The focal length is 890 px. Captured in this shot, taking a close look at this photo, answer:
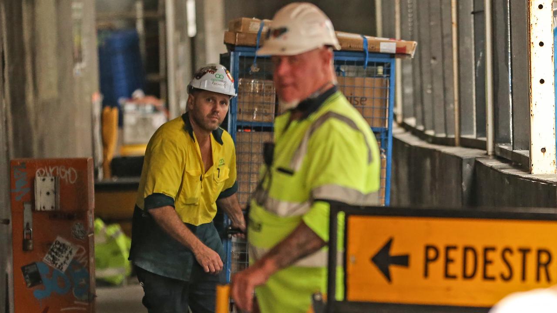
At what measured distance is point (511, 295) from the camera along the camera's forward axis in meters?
3.32

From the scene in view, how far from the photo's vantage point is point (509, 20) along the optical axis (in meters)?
6.80

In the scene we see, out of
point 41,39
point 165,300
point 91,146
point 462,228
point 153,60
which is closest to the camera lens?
point 462,228

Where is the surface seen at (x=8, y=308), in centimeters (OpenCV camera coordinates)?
(-223, 125, 732)

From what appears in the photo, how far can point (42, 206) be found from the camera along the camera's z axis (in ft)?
21.2

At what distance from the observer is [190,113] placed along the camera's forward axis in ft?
18.5

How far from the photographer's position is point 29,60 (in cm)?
1100

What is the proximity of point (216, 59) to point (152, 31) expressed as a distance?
2060 centimetres

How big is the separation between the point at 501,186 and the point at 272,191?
325 cm

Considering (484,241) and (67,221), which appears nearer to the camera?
(484,241)

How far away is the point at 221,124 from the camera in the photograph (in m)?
6.69

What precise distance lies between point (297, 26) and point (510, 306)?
1.63 metres

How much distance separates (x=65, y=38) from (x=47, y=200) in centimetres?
845

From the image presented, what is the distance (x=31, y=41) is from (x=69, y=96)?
3468mm

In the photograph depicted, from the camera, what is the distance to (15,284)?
21.4 feet

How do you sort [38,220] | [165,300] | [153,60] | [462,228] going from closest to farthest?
[462,228]
[165,300]
[38,220]
[153,60]

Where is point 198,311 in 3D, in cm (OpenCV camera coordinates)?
(-52, 100, 575)

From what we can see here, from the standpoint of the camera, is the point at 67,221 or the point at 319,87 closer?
the point at 319,87

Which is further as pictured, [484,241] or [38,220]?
[38,220]

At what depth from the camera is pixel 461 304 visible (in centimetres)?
335

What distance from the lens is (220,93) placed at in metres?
5.64

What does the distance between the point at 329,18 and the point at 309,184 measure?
19.2m

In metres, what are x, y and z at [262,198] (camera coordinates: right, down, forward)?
(-0.07, 0.18, 3.75)
